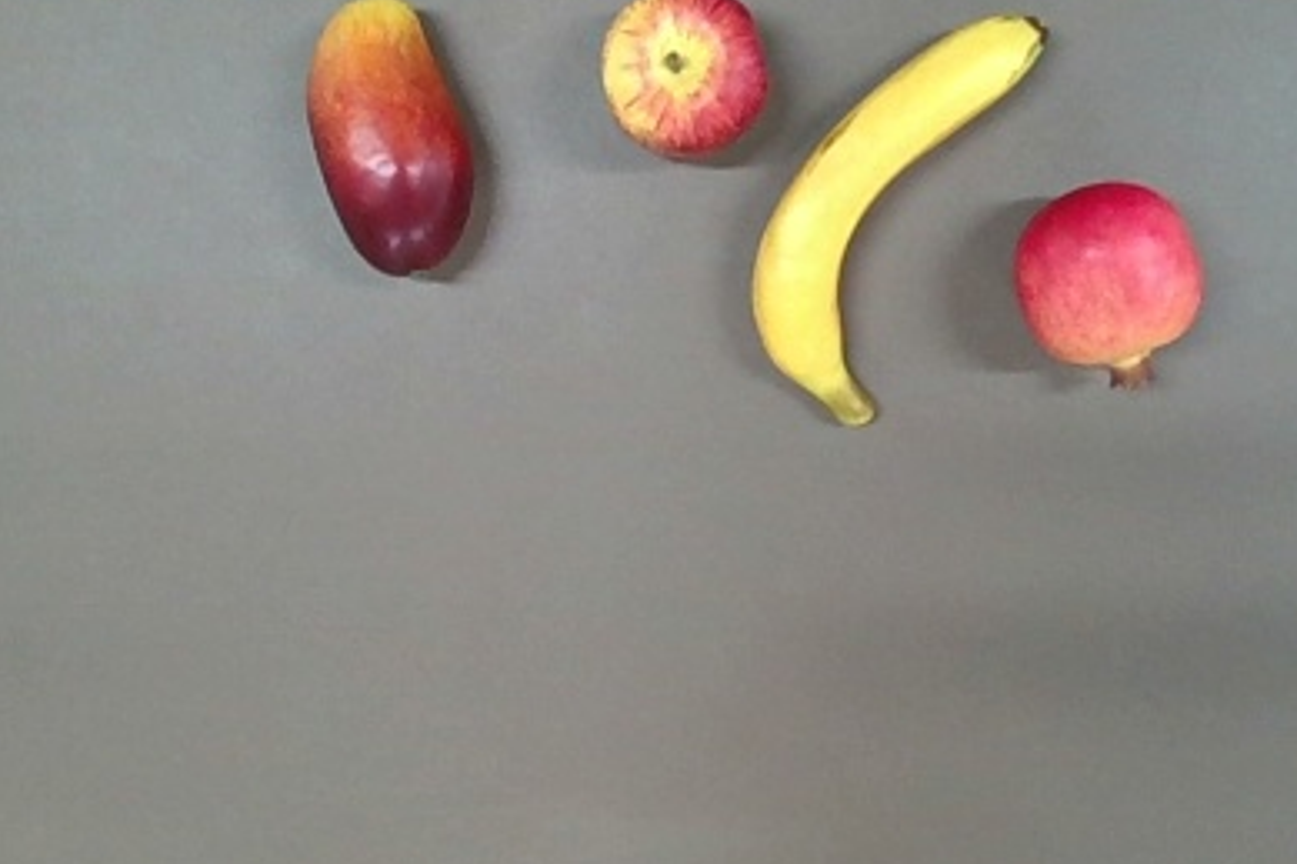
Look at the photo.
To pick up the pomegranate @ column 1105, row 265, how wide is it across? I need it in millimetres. Approx. 79 millimetres.
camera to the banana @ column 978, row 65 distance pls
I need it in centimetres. Approx. 54.9 centimetres.
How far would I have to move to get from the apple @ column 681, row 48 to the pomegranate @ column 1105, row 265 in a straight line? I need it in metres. Approx. 0.195 metres.
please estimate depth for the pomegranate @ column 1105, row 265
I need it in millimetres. Approx. 524 millimetres.
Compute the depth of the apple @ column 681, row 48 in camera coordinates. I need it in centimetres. Approx. 53.3 centimetres.
